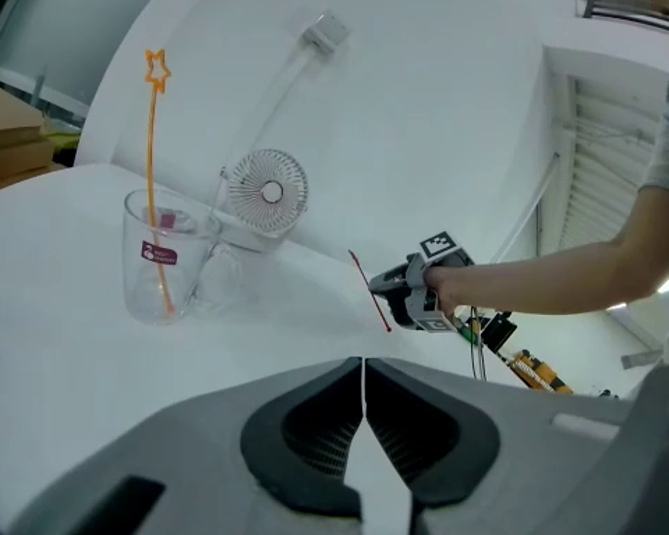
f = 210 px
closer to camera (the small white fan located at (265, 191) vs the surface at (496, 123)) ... The small white fan located at (265, 191)
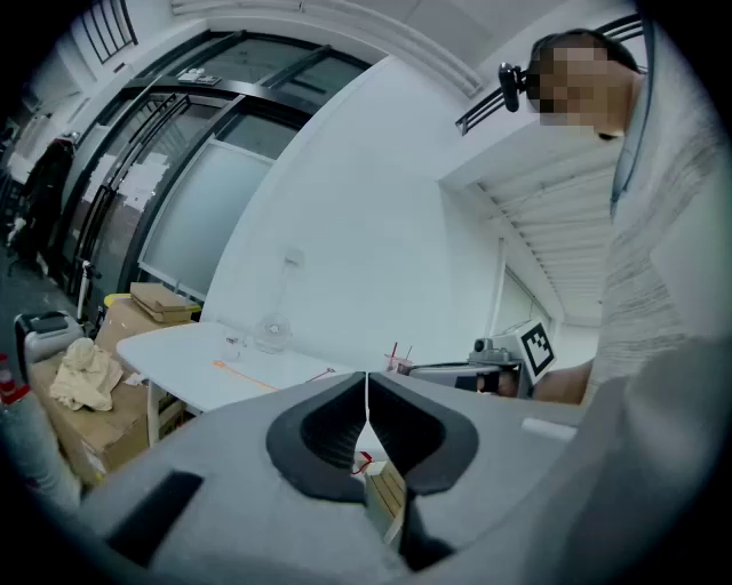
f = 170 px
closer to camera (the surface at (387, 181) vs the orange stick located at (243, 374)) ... The orange stick located at (243, 374)
